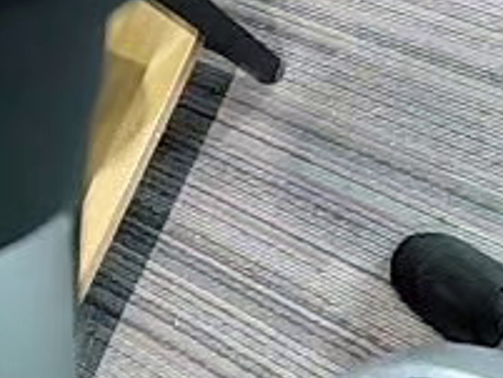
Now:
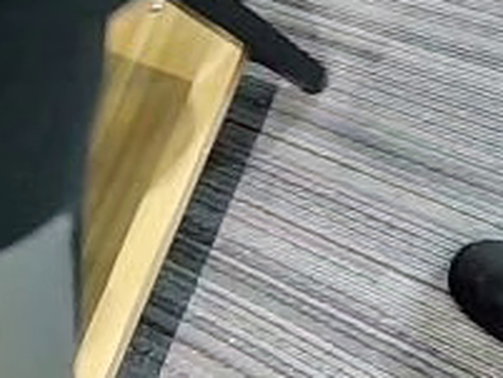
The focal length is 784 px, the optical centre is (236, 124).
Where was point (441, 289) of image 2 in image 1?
[383, 278]
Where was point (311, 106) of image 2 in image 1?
[266, 96]
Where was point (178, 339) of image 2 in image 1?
[124, 320]
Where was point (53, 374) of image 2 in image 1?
on the gripper
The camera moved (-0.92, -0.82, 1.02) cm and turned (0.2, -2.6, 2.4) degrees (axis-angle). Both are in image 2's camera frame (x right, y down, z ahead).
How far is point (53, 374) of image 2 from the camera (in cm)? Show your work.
Match in image 1: it moves with the camera, so can't triangulate
Estimated depth: about 7.0 cm
